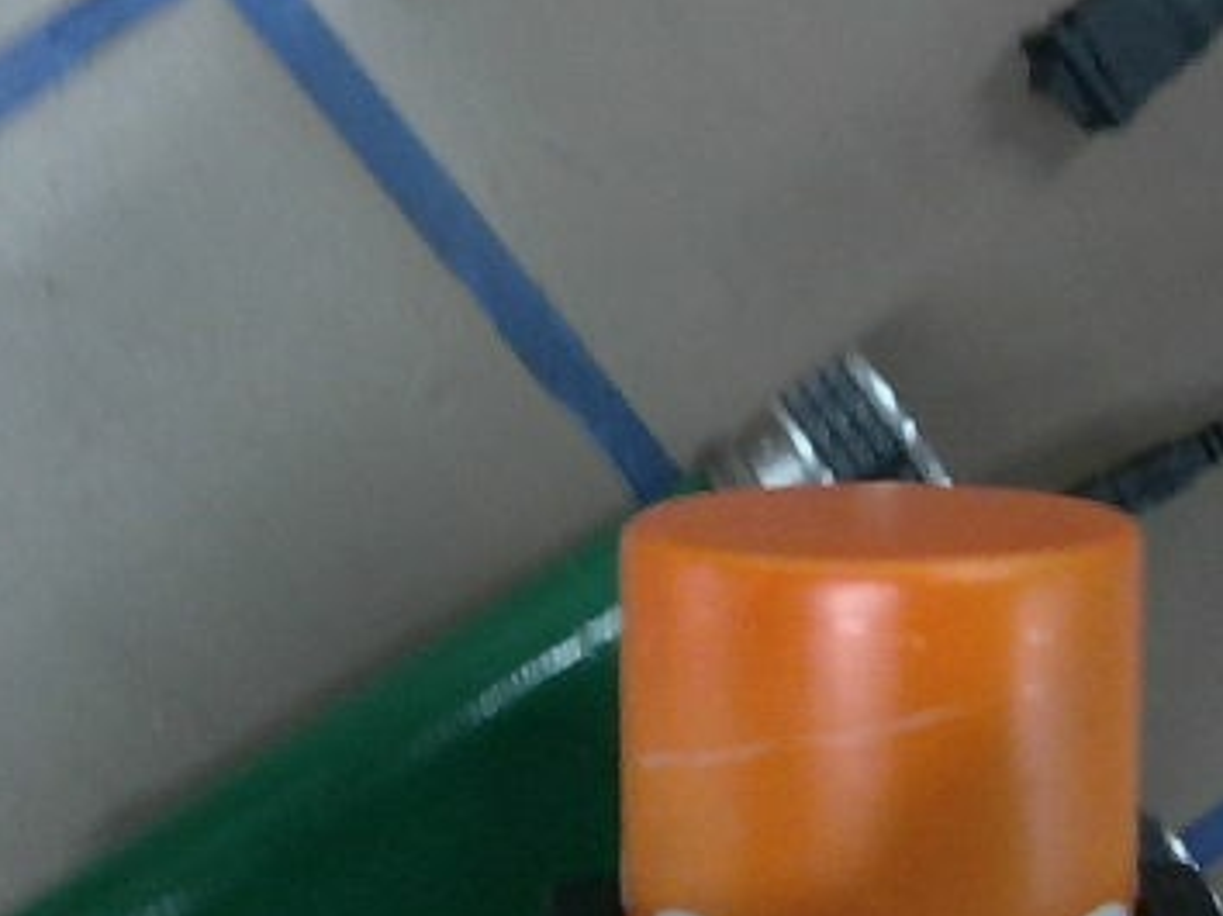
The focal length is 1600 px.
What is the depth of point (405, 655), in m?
0.28
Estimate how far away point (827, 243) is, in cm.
28.0
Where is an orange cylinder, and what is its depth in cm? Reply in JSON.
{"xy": [882, 675], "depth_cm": 12.8}
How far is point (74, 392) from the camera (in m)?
0.27
